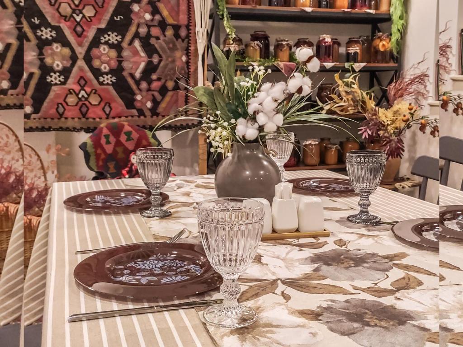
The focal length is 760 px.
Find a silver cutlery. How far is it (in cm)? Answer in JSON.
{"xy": [141, 310], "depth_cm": 105.7}
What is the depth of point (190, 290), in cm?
110.1
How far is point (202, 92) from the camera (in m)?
1.521
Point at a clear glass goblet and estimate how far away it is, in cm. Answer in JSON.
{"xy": [230, 253], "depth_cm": 101.7}
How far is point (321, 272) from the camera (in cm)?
119.4
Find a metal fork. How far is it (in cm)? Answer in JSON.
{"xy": [104, 249], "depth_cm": 132.7}
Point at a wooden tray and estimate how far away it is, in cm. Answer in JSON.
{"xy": [295, 235], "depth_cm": 138.9}
